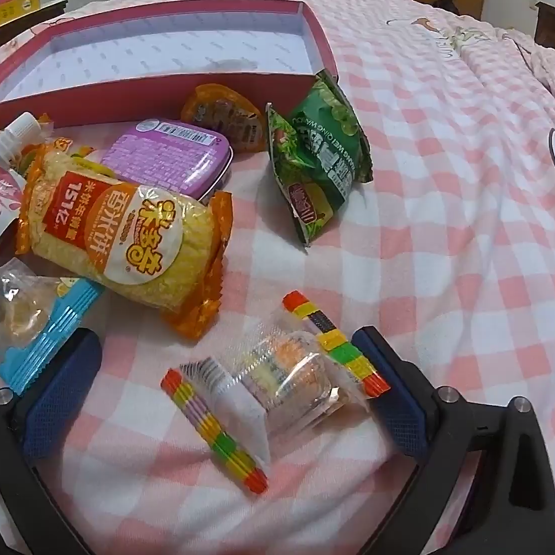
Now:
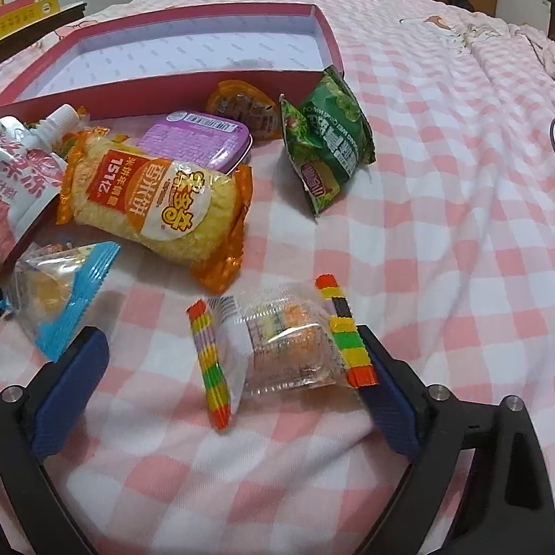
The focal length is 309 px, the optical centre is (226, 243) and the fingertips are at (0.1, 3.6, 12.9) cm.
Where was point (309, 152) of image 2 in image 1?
[299, 171]
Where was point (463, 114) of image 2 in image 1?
[460, 124]
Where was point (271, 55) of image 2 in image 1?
[255, 55]
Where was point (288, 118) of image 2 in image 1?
[276, 131]
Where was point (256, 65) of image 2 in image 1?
[239, 67]
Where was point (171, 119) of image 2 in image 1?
[141, 129]
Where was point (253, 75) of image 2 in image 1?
[235, 79]
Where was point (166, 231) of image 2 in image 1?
[131, 273]
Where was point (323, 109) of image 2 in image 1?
[317, 121]
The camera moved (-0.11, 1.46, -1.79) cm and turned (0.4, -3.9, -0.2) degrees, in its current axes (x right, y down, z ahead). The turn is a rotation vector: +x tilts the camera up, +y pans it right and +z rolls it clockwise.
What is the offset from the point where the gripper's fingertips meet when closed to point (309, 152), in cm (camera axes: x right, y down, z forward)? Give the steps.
In image 1: (299, 171)
Lens distortion: too large to triangulate
Depth ≈ 13.1 cm
Right of the camera ≈ 3.7 cm
Down from the camera ≈ -4.1 cm
From the fingertips = (right, down, depth) - fingertips = (3.7, -4.1, 13.1) - (0.1, 3.6, 12.9) = (3.6, -7.7, 0.2) cm
Between the fingers? no
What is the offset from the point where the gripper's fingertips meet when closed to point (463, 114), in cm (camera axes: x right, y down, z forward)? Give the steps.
In image 1: (460, 124)
Lens distortion: too large to triangulate
Depth ≈ 16.9 cm
Right of the camera ≈ 18.1 cm
Down from the camera ≈ -9.8 cm
From the fingertips = (right, down, depth) - fingertips = (18.1, -9.8, 16.9) - (0.1, 3.6, 12.9) = (18.0, -13.4, 4.0) cm
Between the fingers? no
